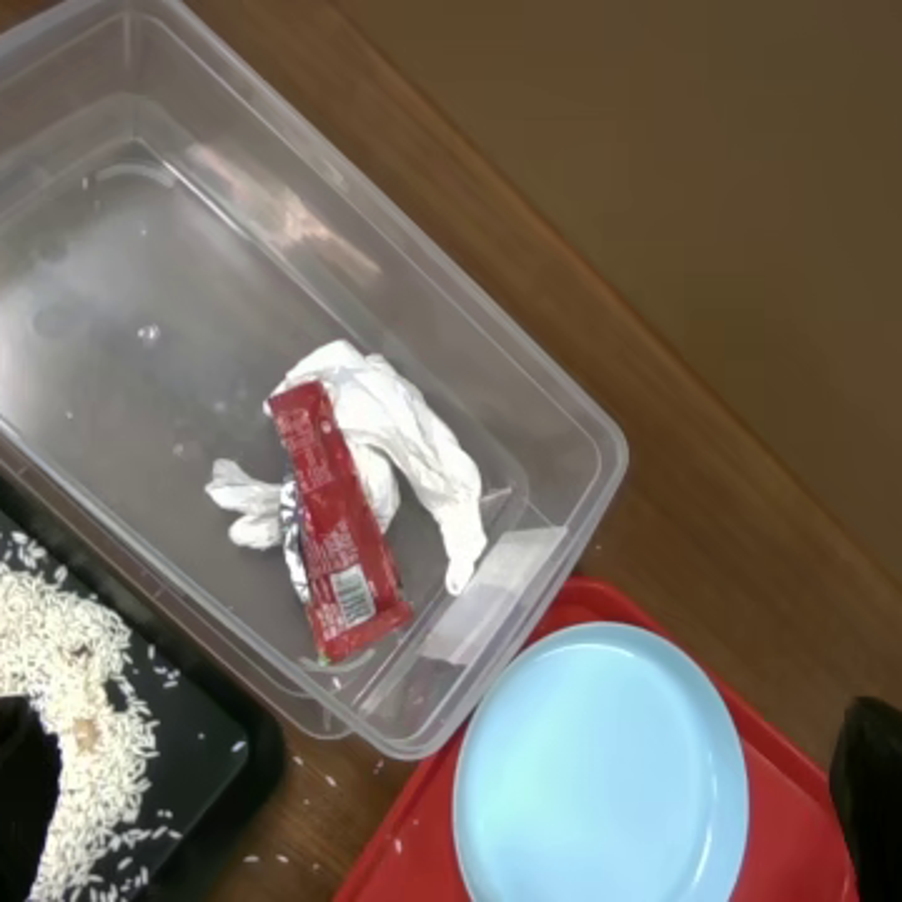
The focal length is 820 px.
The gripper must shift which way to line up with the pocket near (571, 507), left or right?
I don't see any pocket in this image.

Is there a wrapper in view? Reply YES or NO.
YES.

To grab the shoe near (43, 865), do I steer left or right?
This image doesn't seem to have a shoe in it.

